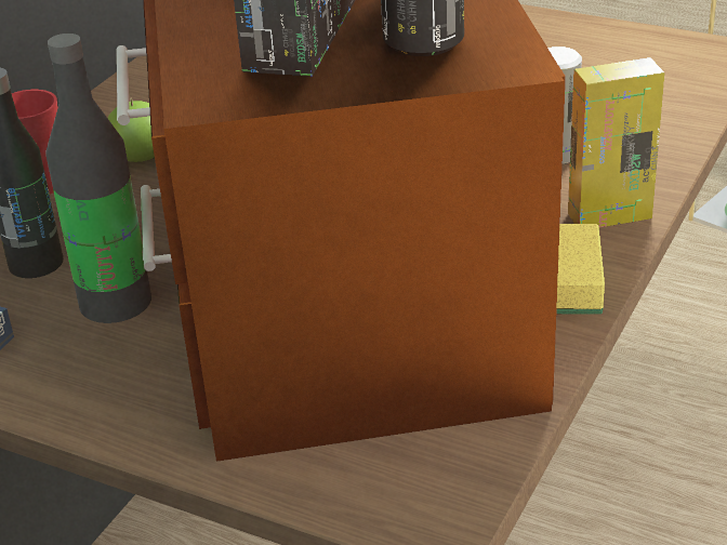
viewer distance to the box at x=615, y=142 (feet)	5
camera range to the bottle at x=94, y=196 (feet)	4
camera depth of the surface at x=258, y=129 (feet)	3
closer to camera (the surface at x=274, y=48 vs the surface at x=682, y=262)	surface at x=274, y=48
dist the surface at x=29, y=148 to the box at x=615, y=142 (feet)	2
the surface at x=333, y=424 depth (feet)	4
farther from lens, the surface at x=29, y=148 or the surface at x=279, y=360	surface at x=29, y=148
